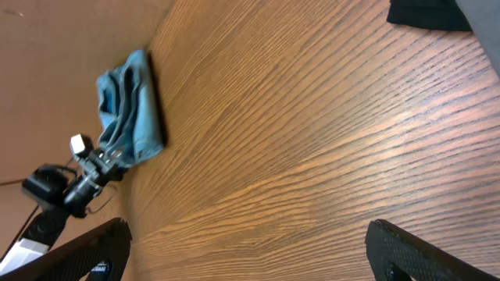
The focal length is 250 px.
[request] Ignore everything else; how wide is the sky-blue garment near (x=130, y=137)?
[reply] 11.5 centimetres wide.
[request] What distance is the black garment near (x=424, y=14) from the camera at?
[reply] It's 18.8 centimetres away.
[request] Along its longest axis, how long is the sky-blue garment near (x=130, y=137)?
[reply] I'd put the sky-blue garment near (x=130, y=137) at 19.8 centimetres.
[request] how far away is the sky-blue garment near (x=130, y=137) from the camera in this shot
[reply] Depth: 52.2 centimetres.
